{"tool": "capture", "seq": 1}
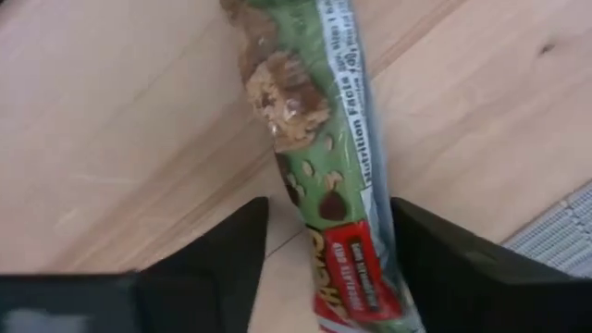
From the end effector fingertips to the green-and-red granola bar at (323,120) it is 2 inches.
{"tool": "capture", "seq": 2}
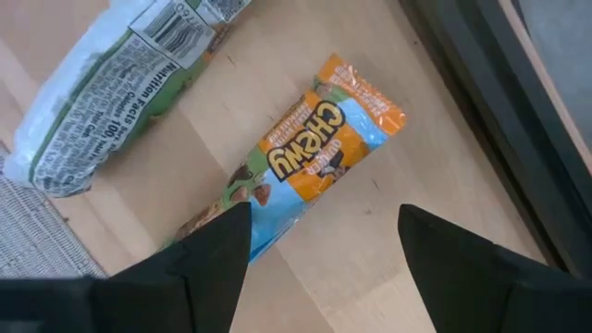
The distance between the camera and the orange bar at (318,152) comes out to 4 inches.
